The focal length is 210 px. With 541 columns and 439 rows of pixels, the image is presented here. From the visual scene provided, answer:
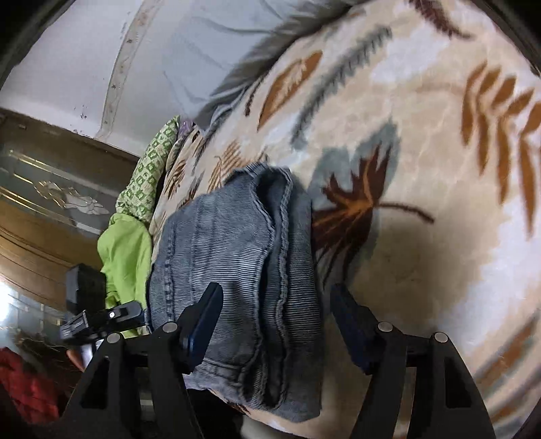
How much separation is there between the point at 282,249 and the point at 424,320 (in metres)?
0.09

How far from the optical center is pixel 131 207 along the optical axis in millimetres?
697

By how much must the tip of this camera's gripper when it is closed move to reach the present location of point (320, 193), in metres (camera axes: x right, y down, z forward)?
(0.035, -0.066, 0.028)

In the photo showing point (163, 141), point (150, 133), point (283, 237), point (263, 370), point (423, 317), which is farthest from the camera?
point (150, 133)

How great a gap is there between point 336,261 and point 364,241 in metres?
0.02

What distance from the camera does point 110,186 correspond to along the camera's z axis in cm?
91.0

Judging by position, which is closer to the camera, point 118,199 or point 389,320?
point 389,320

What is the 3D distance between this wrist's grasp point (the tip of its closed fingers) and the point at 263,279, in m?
0.01

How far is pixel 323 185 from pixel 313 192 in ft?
0.03

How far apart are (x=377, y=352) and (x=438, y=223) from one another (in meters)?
0.07

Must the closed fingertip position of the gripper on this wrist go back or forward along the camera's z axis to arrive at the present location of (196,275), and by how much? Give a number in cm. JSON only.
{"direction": "forward", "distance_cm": 2.1}

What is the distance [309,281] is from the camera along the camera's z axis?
0.12 m

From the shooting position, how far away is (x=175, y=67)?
1.332 ft

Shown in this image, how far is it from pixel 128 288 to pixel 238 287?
0.60 metres

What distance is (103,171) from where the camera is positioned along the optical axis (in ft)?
2.90

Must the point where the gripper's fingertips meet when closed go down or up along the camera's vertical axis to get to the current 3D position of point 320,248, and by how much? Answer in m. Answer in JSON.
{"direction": "up", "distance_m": 0.025}

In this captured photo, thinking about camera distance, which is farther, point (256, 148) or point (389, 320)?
point (256, 148)

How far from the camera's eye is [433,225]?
0.279 feet

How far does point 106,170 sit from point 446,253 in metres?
1.41

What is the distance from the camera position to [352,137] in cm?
14.8

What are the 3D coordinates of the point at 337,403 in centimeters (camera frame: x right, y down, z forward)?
(3.9, 10.6, 9.1)

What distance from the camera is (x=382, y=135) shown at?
0.410ft

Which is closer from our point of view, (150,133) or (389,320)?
(389,320)

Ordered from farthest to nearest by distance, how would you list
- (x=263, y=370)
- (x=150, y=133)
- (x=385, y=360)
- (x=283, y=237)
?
(x=150, y=133)
(x=283, y=237)
(x=263, y=370)
(x=385, y=360)

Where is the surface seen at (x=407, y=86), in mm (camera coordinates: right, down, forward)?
(108, -117, 112)

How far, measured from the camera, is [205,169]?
0.41 m

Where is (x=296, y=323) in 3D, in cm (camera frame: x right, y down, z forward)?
(1.3, 5.4, 11.3)
